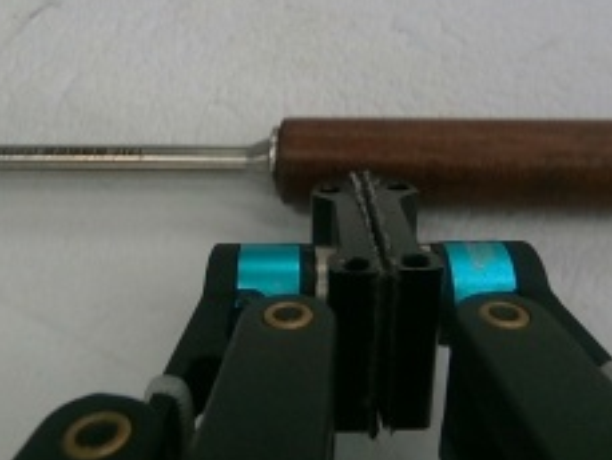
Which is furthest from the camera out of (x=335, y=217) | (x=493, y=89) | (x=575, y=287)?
(x=493, y=89)

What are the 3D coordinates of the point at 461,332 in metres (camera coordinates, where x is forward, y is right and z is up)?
(0.068, 0.018, -0.012)

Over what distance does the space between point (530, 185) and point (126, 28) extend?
0.343ft

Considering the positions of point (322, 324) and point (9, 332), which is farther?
point (9, 332)

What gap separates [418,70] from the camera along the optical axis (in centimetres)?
13.4

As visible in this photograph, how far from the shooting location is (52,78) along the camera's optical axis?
139 mm

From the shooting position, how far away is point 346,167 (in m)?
0.101

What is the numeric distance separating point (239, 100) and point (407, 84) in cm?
3.9

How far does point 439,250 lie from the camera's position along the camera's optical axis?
8.3 centimetres

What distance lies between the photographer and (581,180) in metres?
0.111

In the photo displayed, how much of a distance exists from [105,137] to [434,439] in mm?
93

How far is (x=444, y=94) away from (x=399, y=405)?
0.251 ft

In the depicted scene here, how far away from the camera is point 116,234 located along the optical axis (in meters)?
0.119

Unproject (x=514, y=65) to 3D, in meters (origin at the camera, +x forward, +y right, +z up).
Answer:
(0.133, 0.048, 0.038)

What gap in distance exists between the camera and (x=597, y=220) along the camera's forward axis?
0.375 feet

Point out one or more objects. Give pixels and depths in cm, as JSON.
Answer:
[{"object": "smooth wooden handle", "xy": [559, 156], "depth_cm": 11.1}]

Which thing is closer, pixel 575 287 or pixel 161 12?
pixel 575 287

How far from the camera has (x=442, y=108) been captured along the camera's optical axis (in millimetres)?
128
